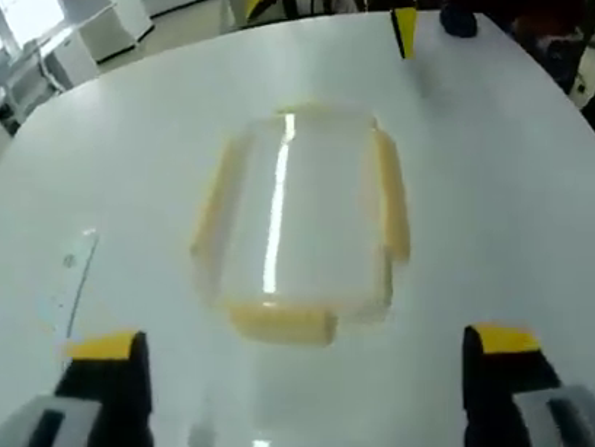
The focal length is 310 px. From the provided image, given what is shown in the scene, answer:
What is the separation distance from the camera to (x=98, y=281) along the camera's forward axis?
9.66 inches

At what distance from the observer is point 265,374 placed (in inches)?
7.17

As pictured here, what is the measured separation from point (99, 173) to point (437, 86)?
1.425ft

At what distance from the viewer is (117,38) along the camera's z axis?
2862 mm

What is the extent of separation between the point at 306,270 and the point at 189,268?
0.095 metres

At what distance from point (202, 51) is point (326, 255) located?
465 millimetres

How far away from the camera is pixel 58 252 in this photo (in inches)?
10.89

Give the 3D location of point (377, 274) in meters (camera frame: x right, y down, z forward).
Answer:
(0.055, 0.036, 0.205)

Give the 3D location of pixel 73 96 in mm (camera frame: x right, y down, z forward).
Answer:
(-557, -294, 558)

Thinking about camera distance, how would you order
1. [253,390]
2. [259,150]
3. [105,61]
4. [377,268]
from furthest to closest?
[105,61] > [259,150] > [377,268] > [253,390]

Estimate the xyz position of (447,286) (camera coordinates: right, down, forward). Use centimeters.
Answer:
(10.1, 4.5, 18.9)

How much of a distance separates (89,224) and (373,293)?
30.2 centimetres

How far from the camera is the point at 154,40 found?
116.07 inches

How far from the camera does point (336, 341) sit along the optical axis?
0.186 m

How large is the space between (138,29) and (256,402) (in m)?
4.501

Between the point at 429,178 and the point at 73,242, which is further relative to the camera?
the point at 73,242

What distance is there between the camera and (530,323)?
15.7 centimetres

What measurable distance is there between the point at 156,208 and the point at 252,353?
172 mm

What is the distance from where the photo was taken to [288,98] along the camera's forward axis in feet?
1.100

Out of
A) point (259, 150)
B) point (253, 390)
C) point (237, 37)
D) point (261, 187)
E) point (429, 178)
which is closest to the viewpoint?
point (253, 390)

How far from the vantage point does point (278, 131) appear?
305 millimetres

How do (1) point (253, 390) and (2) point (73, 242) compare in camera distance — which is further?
(2) point (73, 242)

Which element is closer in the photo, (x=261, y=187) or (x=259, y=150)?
(x=261, y=187)
